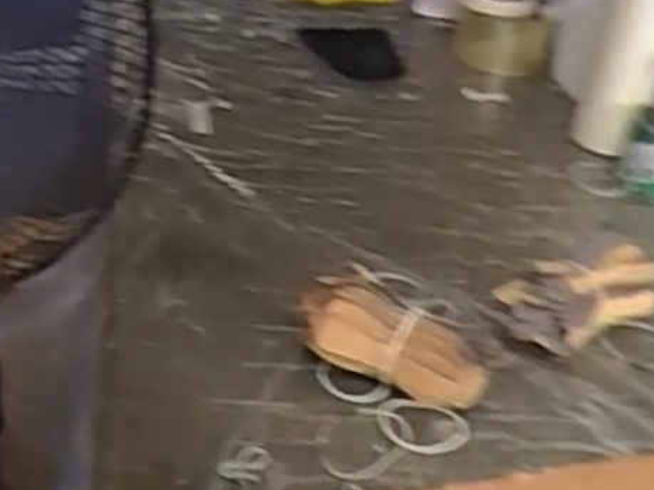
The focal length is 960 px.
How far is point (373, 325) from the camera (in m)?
0.589
